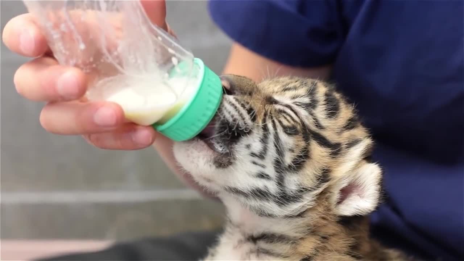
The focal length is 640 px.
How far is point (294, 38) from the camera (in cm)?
48.8
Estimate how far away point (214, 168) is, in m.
0.365
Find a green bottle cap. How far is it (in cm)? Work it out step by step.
Position in the image: (193, 105)
Opposite edges: (175, 140), (210, 69)
Size in the image = √((210 - 175)² + (140 - 69)²) = 79 px
Real size ≈ 4.2 cm
Distance = focal length × real size / size in the image = 640 × 4.2 / 79 = 34.0 cm
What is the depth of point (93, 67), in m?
0.355
